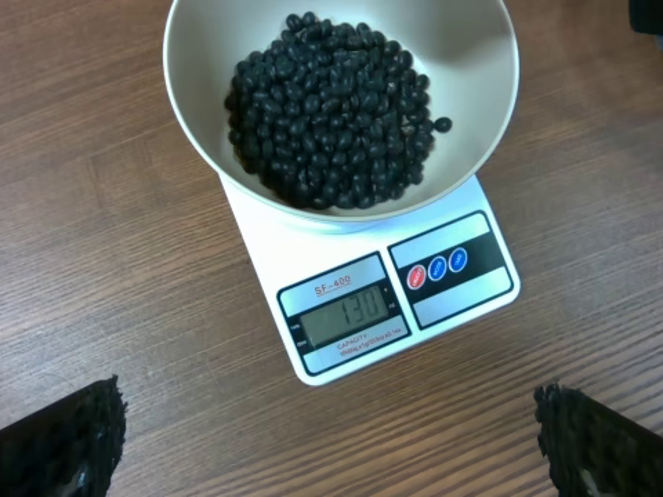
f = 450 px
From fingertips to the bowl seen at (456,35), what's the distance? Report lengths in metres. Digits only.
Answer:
0.230
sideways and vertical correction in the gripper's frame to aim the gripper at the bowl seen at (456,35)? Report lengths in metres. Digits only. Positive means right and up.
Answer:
(0.065, 0.070)
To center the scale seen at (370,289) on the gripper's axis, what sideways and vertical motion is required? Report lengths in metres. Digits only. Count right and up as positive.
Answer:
(0.018, -0.070)
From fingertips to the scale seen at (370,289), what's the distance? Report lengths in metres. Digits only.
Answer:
0.180
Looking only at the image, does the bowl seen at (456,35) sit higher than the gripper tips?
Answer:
yes
